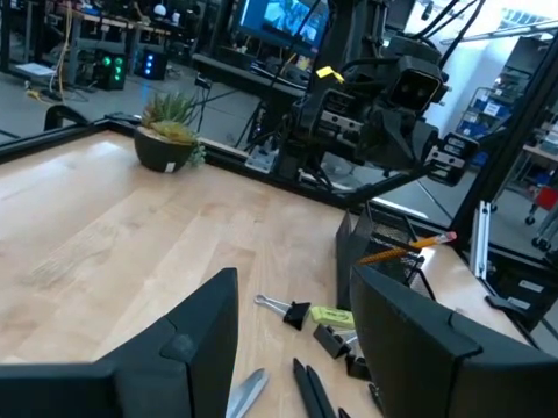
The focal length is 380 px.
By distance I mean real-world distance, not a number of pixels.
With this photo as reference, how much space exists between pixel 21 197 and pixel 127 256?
0.15m

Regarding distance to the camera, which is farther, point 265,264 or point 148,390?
point 265,264

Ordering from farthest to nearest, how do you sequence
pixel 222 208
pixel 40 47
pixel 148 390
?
pixel 40 47
pixel 222 208
pixel 148 390

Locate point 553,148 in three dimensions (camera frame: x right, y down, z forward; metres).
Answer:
(2.894, -0.643, 4.119)

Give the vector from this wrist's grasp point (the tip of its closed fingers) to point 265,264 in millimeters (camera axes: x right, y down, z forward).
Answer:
(-21, 48, 352)

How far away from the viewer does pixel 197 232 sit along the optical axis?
47.4cm

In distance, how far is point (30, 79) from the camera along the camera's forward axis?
11.229 ft

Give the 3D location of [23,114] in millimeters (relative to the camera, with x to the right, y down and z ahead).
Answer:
(-2020, -750, 2838)

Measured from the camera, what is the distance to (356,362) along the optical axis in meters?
0.34

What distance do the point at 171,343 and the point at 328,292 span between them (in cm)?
40.5

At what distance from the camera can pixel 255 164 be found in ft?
2.49

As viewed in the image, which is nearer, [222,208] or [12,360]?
[12,360]

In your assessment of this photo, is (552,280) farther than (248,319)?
Yes

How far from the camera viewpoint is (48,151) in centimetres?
54.4

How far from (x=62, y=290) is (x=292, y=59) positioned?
1301mm

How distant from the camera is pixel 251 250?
48.4 centimetres

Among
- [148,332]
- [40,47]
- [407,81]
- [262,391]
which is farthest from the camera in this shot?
[40,47]

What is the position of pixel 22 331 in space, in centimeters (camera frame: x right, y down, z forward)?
(-18.6, 8.9, 25.8)

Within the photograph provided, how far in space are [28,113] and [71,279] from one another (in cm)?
327.6

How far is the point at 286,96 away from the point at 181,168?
666mm

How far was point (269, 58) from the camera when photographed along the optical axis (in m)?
1.39

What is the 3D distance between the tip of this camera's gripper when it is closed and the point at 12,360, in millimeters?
234

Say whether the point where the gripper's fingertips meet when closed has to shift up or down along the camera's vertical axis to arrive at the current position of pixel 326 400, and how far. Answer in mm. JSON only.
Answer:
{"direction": "down", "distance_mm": 128}

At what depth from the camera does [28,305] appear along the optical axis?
281 mm

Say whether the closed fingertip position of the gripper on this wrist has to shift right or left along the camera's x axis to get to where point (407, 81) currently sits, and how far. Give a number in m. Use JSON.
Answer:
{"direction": "right", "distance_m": 0.135}

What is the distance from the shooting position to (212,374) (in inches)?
2.75

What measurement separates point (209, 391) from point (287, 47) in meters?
1.47
